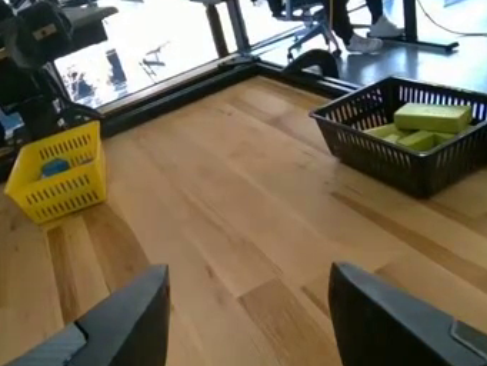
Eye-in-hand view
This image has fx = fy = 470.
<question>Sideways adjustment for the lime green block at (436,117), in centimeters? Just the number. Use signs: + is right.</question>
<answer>19.0</answer>
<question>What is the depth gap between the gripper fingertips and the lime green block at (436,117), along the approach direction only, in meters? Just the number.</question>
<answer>0.323</answer>
